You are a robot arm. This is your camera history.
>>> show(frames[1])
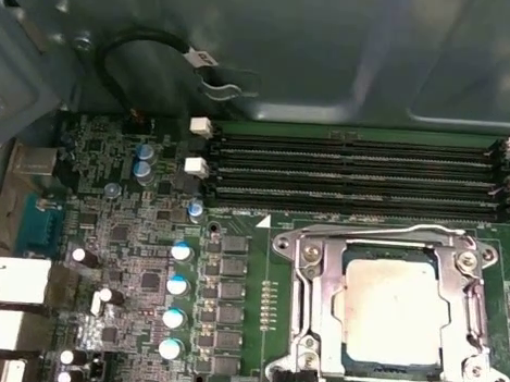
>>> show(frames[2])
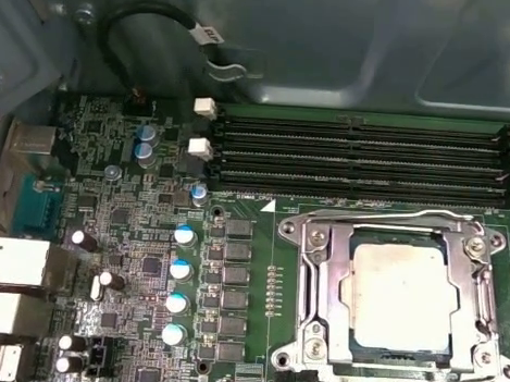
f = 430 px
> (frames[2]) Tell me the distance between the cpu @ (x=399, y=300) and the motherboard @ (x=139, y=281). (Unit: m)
0.111
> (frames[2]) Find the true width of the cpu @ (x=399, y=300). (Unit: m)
0.049
